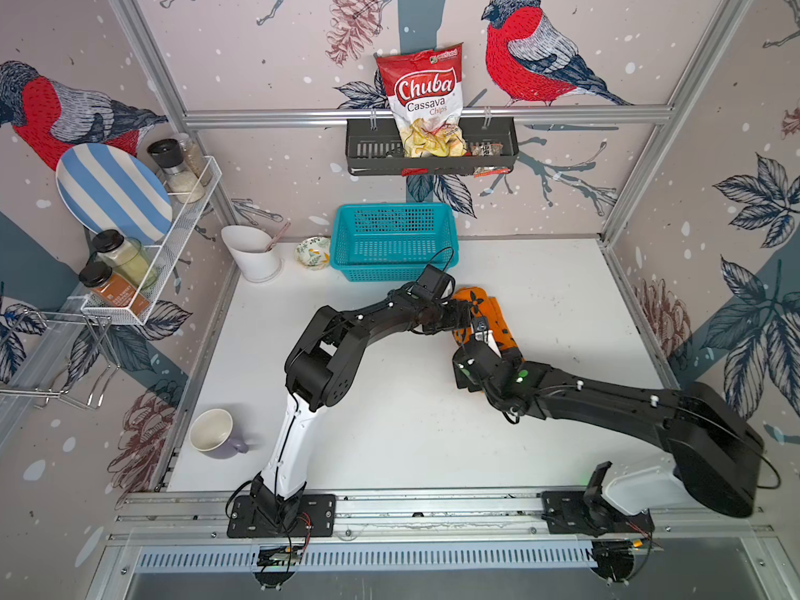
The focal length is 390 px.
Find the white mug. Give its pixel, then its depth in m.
(209, 436), 0.819 m
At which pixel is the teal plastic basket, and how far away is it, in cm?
(370, 242), 123.5 cm
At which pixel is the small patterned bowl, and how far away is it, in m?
(314, 253), 1.187 m
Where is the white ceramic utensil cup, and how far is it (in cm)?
(253, 249), 110.8 cm
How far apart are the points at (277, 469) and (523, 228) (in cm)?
98.3
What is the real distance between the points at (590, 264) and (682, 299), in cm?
26.1
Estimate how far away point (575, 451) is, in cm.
83.3
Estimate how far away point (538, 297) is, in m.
1.089
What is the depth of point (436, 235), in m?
1.235
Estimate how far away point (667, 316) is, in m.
1.010
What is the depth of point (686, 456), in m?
0.419
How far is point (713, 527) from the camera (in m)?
0.736
